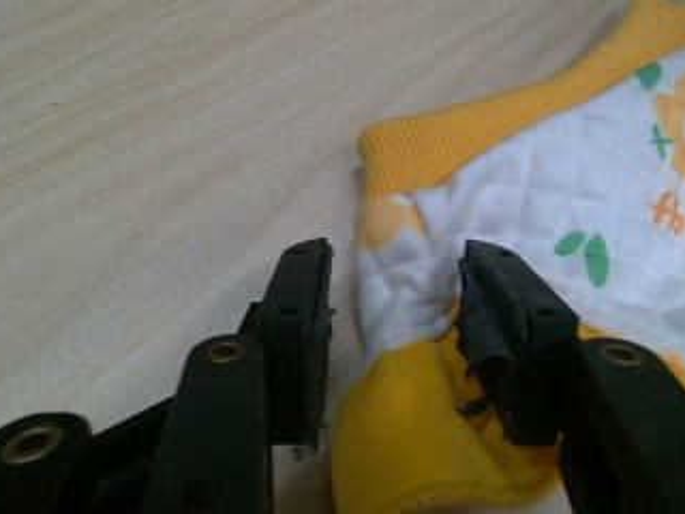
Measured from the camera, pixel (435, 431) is 7.1 centimetres away.
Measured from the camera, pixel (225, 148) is 12.9 centimetres away.
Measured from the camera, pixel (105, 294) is 11.1 centimetres away.
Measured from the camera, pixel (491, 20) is 15.5 centimetres away.
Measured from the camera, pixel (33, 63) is 13.8 centimetres away.
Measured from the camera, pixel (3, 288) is 11.0 centimetres away.
